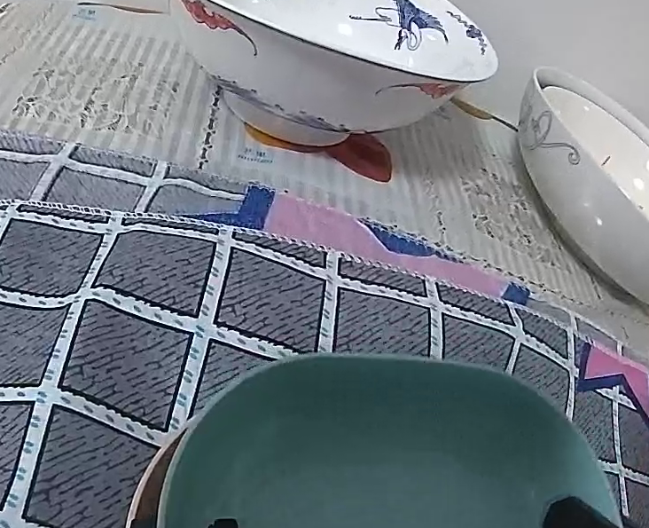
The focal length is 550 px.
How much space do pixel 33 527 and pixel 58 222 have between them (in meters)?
0.117

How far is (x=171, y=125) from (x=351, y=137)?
0.103 metres

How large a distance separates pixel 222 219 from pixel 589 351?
18.7 centimetres

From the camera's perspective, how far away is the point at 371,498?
140 millimetres

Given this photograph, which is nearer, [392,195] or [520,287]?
[520,287]

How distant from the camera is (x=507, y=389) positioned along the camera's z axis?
15.6cm

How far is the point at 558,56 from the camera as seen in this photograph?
38.1cm

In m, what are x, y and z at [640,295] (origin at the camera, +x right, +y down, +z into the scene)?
(0.197, 0.005, 0.297)

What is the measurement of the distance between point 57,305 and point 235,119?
15.9 centimetres

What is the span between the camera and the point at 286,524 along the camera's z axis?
0.416 feet

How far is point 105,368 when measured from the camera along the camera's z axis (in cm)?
14.8

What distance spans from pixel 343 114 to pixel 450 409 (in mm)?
140

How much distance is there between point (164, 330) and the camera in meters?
0.166

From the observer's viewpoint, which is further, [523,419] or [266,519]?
[523,419]

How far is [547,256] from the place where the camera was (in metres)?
0.311

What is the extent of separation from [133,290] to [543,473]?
0.477 feet

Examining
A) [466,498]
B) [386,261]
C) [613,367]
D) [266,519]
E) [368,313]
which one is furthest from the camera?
[613,367]

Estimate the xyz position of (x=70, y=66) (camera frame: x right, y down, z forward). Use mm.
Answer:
(-132, -119, 272)

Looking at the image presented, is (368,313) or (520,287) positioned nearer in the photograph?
(368,313)

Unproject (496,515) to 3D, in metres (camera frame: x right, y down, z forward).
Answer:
(0.057, 0.072, 0.150)

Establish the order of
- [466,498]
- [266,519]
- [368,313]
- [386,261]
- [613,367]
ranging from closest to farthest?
[266,519], [466,498], [368,313], [386,261], [613,367]

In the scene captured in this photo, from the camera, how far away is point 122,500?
128 millimetres

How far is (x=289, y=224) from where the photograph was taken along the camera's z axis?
22.4 cm
